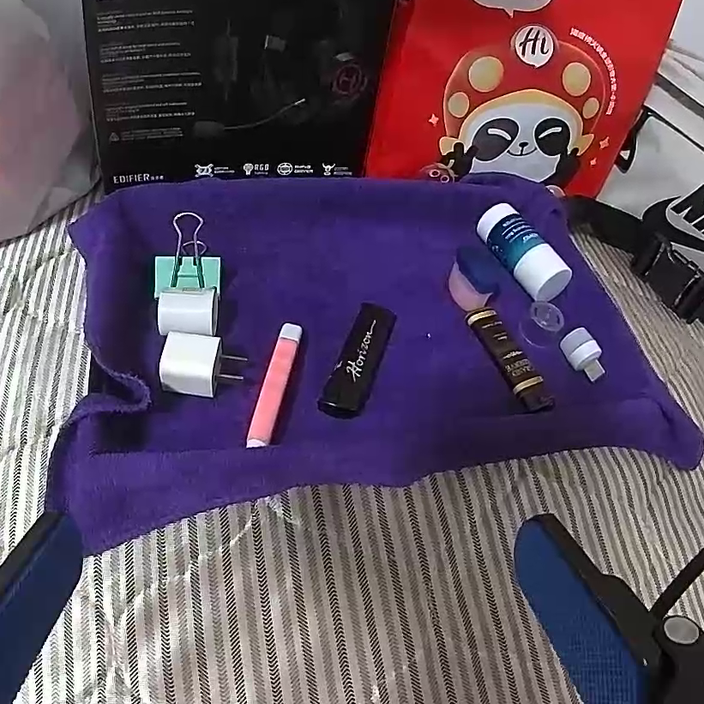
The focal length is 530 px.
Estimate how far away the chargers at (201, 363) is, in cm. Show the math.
True span ≈ 3.2 cm
Edge pixels: (197, 396), (206, 335)
Span in pixels = √((206 − 197)² + (396 − 335)²) = 62 px
Distance from the camera = focal length × true span ÷ span in pixels = 530 × 3.2 ÷ 62 = 27.4 cm
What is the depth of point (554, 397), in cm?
29.2
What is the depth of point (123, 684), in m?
0.196
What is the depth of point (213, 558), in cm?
23.7
